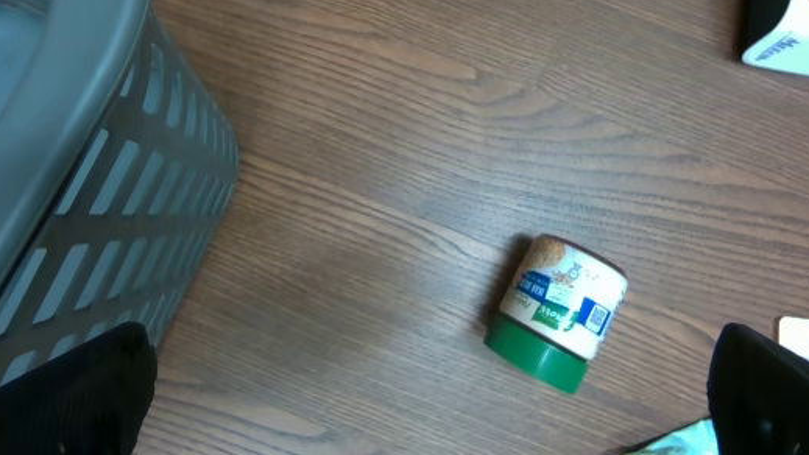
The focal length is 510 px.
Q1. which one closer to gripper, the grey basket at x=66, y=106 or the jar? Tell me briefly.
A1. Looks like the grey basket.

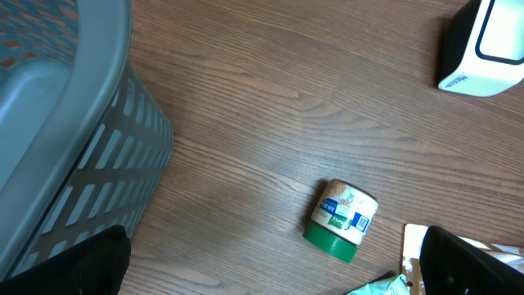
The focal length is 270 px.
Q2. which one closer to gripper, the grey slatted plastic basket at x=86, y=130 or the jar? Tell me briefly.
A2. Looks like the grey slatted plastic basket.

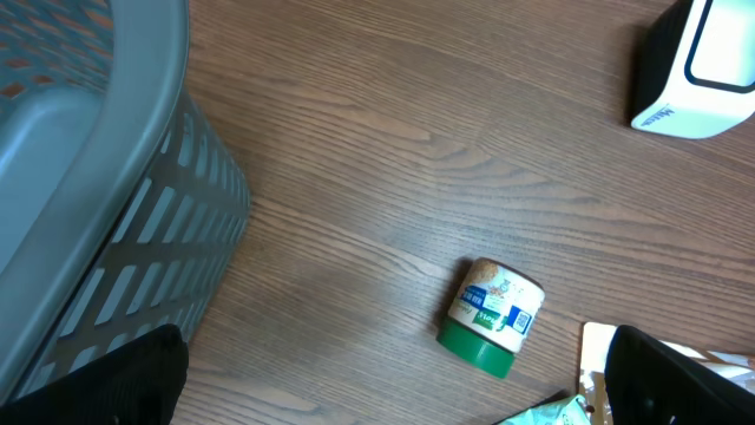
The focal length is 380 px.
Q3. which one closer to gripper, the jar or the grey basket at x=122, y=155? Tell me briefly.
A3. Looks like the grey basket.

